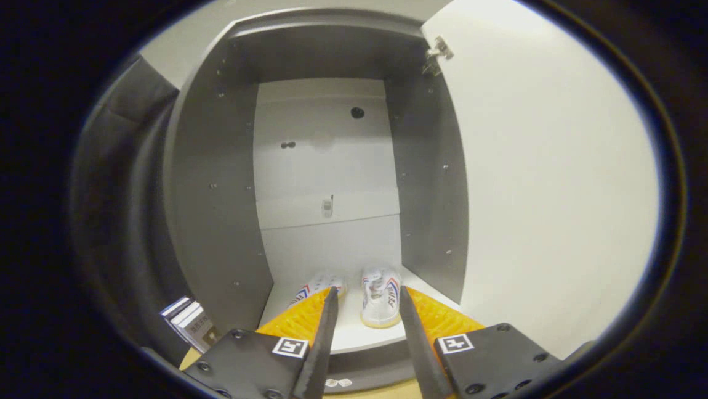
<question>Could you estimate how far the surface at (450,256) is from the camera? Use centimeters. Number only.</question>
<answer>30</answer>
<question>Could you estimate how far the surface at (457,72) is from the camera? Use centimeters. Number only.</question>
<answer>21</answer>
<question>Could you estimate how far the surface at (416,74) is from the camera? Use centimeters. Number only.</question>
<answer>32</answer>
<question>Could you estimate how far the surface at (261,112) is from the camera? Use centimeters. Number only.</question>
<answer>42</answer>
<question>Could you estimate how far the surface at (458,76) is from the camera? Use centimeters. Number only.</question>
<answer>21</answer>
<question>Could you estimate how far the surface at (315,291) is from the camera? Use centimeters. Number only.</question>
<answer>33</answer>
